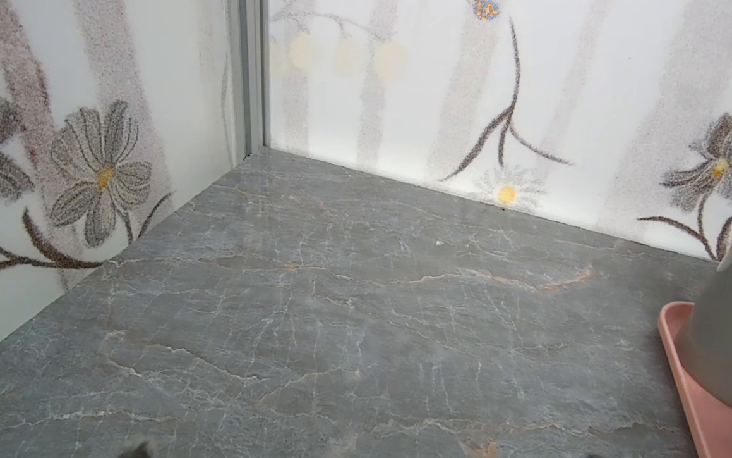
Q1. what is distance of point (388,71) to the camera
Give it in centimetres. Number only.
A1. 47

Q2. From the camera, how far is point (532,419), in centimetres? Number only.
A2. 25

Q3. Looking at this photo, what's the depth of point (576,280), in centimetres? Number only.
A3. 36

Q4. Give me the range from the camera to point (314,365). Give it in centimetres. Number only.
A4. 26

Q5. What's the depth of point (377,314) in this frame, in centimetres? Number only.
A5. 30

Q6. What's the z-distance of point (179,182) from the camera, in centimetres? Number only.
A6. 44

Q7. Checking: how far is point (580,374) from my camera right now, in centimetres? Number only.
A7. 28

